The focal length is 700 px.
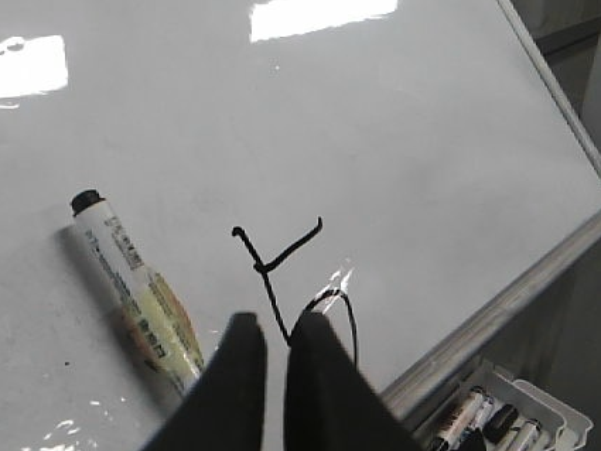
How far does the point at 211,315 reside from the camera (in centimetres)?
35.2

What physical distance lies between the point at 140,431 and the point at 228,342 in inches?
9.07

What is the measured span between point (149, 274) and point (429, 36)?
1.168 feet

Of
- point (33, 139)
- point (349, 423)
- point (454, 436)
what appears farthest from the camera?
point (454, 436)

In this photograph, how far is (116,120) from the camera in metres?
0.353

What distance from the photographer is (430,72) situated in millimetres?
547

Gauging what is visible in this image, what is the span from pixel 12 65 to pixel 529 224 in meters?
0.405

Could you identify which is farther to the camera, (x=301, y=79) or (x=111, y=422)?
(x=301, y=79)

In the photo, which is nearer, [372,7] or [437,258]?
[437,258]

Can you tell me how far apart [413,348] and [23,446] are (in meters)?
0.235

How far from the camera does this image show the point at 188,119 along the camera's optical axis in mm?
383

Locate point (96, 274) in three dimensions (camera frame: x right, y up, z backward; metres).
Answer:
(-0.093, -0.022, -0.321)

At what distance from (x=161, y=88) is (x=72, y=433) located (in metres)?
0.181

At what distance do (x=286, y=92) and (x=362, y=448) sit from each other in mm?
376

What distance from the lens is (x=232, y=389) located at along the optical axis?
88 millimetres

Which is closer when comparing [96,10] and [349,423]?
[349,423]

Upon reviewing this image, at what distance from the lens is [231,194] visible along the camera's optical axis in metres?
0.384

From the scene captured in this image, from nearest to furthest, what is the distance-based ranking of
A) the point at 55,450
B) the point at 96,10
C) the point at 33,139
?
1. the point at 55,450
2. the point at 33,139
3. the point at 96,10

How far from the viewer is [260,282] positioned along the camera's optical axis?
0.378 m

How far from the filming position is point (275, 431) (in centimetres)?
35.6

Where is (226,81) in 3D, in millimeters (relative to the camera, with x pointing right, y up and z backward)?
(-44, 86, -410)

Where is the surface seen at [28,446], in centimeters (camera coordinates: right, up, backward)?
(-10.7, -8.6, -28.2)

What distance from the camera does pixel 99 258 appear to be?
0.305m
